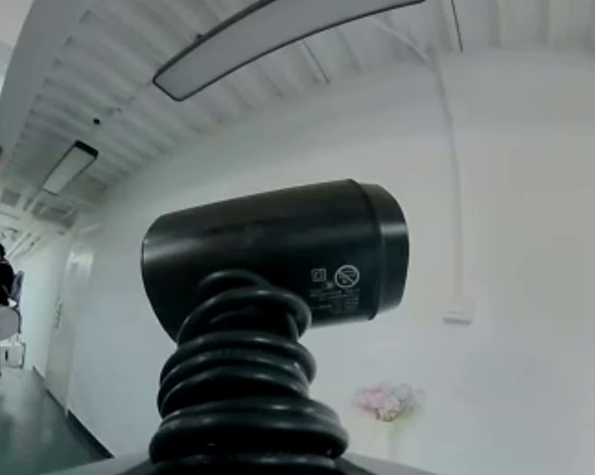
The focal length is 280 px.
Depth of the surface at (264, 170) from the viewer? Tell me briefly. Estimated at 159cm.
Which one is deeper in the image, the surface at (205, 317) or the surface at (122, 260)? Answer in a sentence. The surface at (122, 260) is further.
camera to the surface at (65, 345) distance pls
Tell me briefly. 231cm.
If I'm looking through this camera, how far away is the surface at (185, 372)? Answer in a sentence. Its depth is about 8cm.
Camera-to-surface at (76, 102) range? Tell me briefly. 176cm, roughly.
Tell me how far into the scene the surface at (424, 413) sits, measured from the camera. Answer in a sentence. It's 74cm away.
